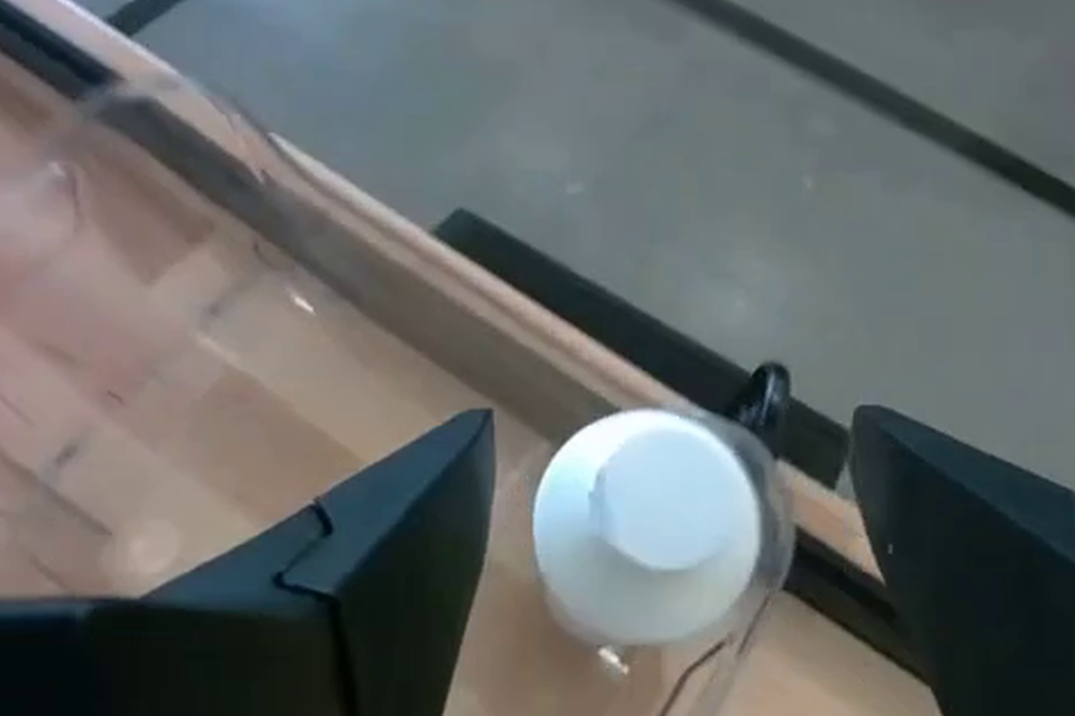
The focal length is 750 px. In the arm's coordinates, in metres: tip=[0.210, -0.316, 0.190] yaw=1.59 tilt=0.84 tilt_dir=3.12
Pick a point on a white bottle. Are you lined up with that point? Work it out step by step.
White bottle: at (648, 520)
Spot straight below the gripper: (673, 491)
Error right in the image ≈ -0.004 m
Error up in the image ≈ -0.005 m
Image right, in the arm's axes = (cos(yaw), sin(yaw)) = (cos(1.59), sin(1.59)) = (-0.019, 1.000)
Image up, in the arm's axes = (-sin(yaw), cos(yaw)) = (-1.000, -0.019)
Move = error right × image right + error up × image up = -0.004 × (-0.019, 1.000) + (-0.005) × (-1.000, -0.019) = (0.005, -0.004) m
Target = tip + move = (0.210, -0.316) + (0.005, -0.004) = (0.215, -0.320) m
Length of the move = √(0.005² + (-0.004)²) = 0.006 m
Lined up (within 0.02 m)? 0.006 < 0.02, so yes
